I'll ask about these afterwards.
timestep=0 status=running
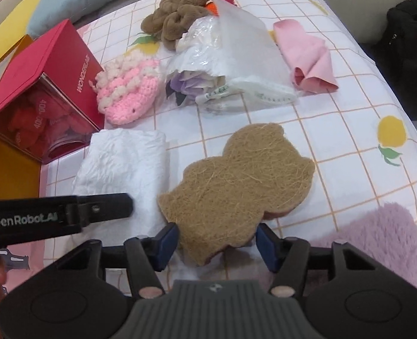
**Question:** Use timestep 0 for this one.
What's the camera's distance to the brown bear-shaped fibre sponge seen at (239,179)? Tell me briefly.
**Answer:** 143mm or so.

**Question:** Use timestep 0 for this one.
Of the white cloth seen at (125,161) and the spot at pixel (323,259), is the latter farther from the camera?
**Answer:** No

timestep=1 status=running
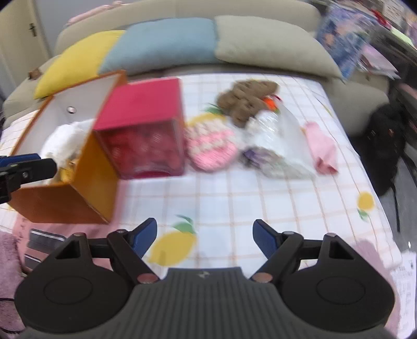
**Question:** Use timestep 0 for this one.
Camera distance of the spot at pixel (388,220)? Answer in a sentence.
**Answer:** The depth is 129mm.

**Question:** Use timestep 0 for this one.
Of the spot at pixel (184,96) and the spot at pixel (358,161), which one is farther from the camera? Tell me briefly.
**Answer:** Farther: the spot at pixel (184,96)

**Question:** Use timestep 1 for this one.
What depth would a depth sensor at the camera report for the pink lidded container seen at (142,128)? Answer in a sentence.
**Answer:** It's 240mm away.

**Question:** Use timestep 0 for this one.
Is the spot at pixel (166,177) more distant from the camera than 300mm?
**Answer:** No

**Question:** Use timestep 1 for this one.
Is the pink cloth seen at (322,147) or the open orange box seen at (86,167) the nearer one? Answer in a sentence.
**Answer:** Pretty sure it's the open orange box.

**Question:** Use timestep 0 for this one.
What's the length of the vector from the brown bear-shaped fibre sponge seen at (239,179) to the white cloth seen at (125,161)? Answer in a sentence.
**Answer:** I get 97mm.

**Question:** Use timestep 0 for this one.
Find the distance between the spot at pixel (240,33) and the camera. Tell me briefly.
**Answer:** About 208mm.

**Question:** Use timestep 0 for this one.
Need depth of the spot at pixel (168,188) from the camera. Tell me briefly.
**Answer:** Roughly 203mm.

